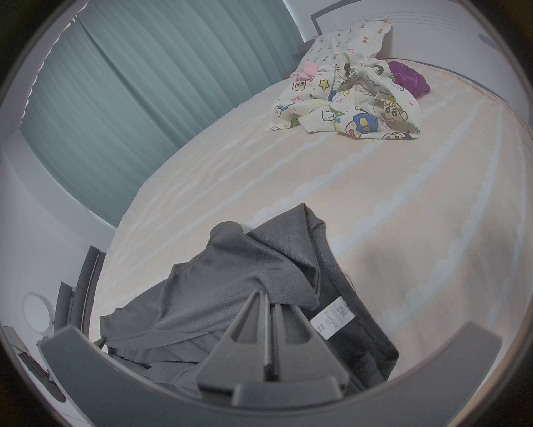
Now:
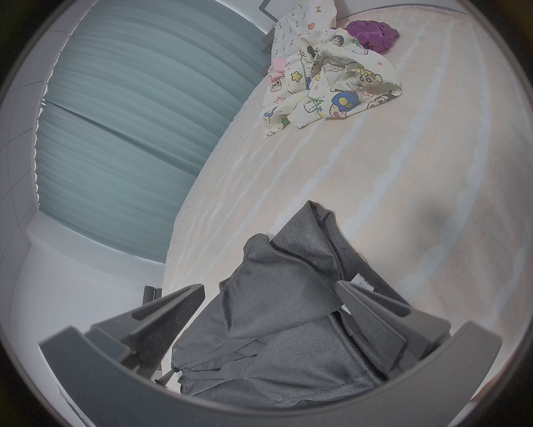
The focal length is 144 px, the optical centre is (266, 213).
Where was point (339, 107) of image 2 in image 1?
[357, 126]
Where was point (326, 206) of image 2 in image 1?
[318, 215]
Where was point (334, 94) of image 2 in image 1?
[357, 112]
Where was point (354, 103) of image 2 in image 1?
[372, 129]
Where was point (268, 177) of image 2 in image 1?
[259, 168]
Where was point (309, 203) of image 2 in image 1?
[303, 205]
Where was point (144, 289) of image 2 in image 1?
[89, 249]
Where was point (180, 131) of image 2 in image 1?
[181, 97]
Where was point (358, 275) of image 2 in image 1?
[340, 298]
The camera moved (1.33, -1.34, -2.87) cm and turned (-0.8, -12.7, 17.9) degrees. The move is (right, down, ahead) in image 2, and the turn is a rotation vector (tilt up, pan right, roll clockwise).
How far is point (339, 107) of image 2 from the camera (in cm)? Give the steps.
In image 1: (357, 126)
Lens distortion: too large to triangulate
Depth by eye ≈ 16.4 cm
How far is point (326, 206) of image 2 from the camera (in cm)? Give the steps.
In image 1: (318, 215)
Lens distortion: small
Without the rotation = (318, 215) rotated by (0.8, 12.7, -17.9) degrees = (355, 190)
Disparity in x = 355 - 326 = 29 px
Pixels from centre = 355 - 266 = 89 px
Depth = (focal length · move right - pixels from centre · move ahead) / disparity = (144 · 1.33 - 89 · (-2.87)) / 29 = (191.52 - (-255.43)) / 29 = 446.95 / 29 = 15.4 cm
